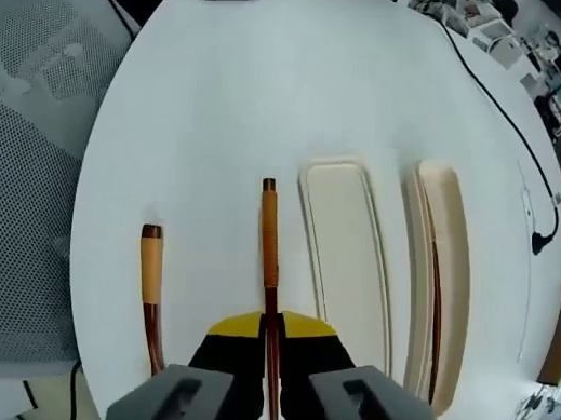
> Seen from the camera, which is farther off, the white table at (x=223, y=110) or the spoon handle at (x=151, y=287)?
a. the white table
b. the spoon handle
a
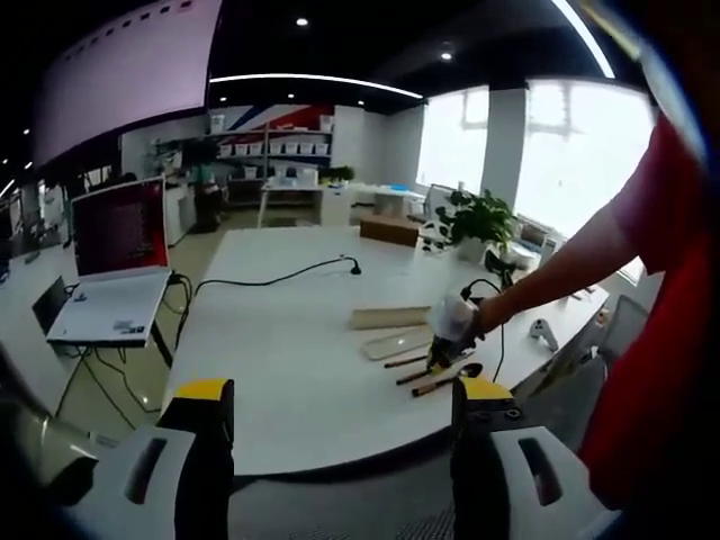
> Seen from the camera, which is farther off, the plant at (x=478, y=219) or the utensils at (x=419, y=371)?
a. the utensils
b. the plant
b
